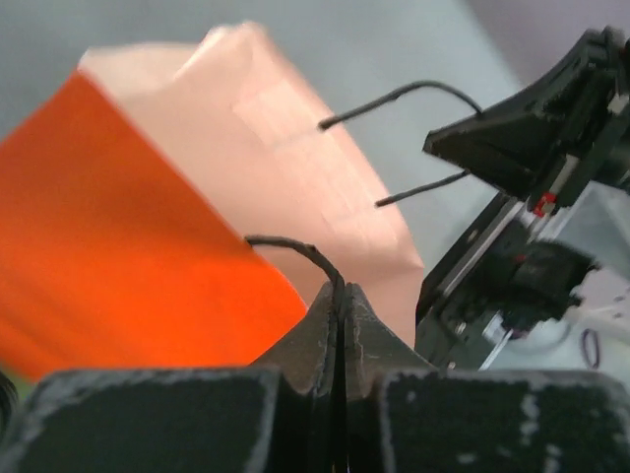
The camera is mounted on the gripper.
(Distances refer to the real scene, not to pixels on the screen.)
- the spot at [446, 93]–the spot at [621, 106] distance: 38 cm.
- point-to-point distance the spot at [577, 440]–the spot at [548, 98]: 26 cm.
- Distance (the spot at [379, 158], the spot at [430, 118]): 10 cm.
